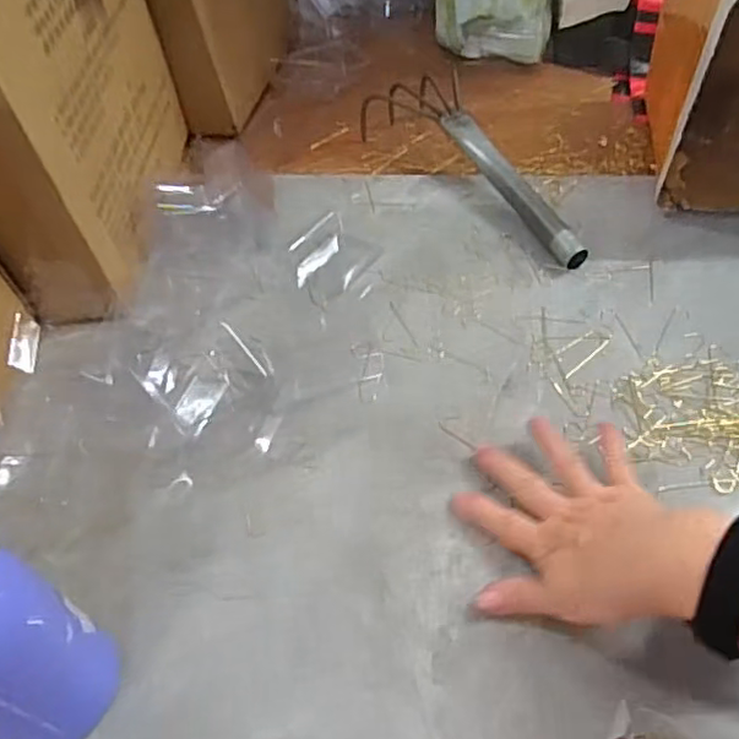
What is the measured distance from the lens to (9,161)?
516mm

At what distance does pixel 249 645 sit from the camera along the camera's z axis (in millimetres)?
419

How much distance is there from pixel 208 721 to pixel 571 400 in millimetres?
318

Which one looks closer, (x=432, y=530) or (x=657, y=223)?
(x=432, y=530)

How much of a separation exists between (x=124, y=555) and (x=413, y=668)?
0.203 m

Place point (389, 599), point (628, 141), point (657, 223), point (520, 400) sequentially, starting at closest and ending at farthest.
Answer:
1. point (389, 599)
2. point (520, 400)
3. point (657, 223)
4. point (628, 141)

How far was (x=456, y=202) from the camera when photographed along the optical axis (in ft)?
2.237

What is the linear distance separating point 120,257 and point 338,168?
257 mm

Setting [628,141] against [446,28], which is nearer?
[628,141]

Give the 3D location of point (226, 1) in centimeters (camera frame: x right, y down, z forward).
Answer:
(-13.4, -37.1, 76.7)

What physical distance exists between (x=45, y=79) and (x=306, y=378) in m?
0.266

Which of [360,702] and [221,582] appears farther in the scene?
[221,582]

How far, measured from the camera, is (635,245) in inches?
24.48

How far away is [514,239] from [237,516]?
1.143ft

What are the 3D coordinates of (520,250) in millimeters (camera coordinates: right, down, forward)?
(143, -106, 628)

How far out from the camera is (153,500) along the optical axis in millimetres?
498

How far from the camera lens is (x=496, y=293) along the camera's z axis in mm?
591

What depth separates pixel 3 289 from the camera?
1.886 feet

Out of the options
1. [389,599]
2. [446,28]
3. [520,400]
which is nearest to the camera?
[389,599]

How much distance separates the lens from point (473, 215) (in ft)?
2.183

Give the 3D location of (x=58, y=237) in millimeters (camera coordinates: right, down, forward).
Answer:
(-220, -94, 564)

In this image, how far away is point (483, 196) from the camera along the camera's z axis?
0.681 metres

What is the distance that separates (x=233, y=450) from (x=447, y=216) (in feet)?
1.004
